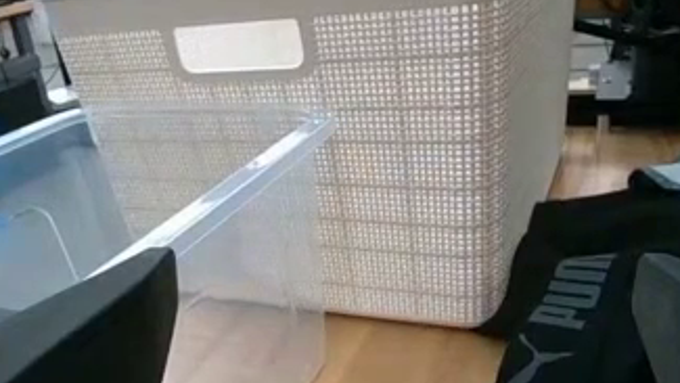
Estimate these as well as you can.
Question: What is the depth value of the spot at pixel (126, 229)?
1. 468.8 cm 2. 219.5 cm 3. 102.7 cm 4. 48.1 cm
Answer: 4

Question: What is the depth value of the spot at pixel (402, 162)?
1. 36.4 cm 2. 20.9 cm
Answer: 1

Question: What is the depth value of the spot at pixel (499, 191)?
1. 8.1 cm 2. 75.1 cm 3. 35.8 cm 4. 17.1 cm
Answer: 3

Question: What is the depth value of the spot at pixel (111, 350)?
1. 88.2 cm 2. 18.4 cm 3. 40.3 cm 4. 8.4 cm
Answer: 4

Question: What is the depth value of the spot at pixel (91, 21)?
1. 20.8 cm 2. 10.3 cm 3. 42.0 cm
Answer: 3

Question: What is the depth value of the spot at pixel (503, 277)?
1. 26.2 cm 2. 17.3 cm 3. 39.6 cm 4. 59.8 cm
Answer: 3

